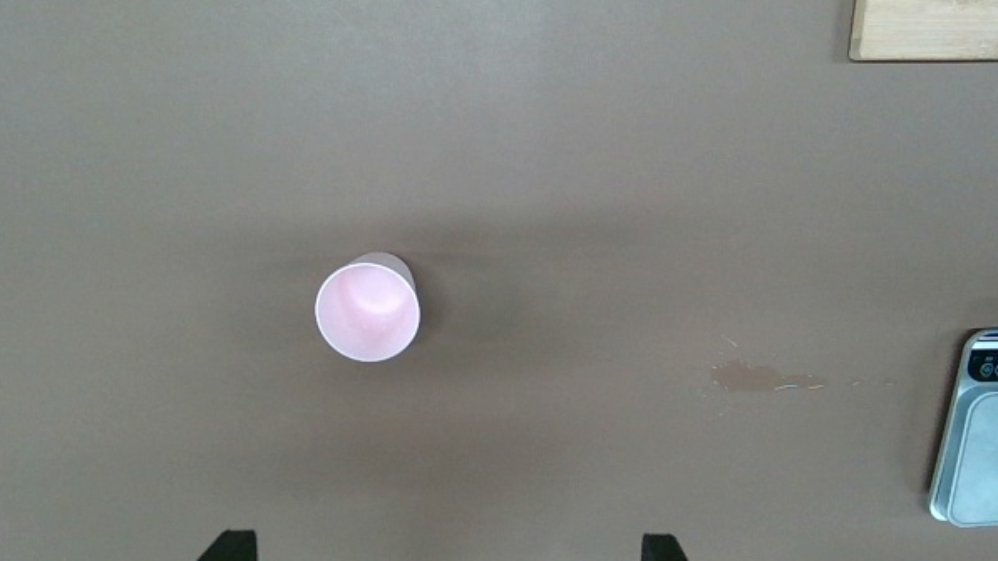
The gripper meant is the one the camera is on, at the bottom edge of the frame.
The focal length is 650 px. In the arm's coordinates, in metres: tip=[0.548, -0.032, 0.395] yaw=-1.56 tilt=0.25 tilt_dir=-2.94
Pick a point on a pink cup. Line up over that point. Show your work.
Pink cup: pixel (367, 312)
Spot straight below the gripper: (456, 221)
Offset right in the picture ≈ -0.078 m
Offset up in the picture ≈ -0.072 m
Picture right, in the arm's axes = (cos(yaw), sin(yaw)) = (cos(-1.56), sin(-1.56)) = (0.011, -1.000)
Picture up, in the arm's axes = (-sin(yaw), cos(yaw)) = (1.000, 0.011)
Move = offset right × picture right + offset up × picture up = -0.078 × (0.011, -1.000) + (-0.072) × (1.000, 0.011) = (-0.073, 0.077) m
New position = tip + move = (0.548, -0.032) + (-0.073, 0.077) = (0.475, 0.045) m
Distance to move = √((-0.073)² + 0.077²) = 0.106 m
Lined up to begin with (within 0.02 m)? 0.106 ≥ 0.02, so no
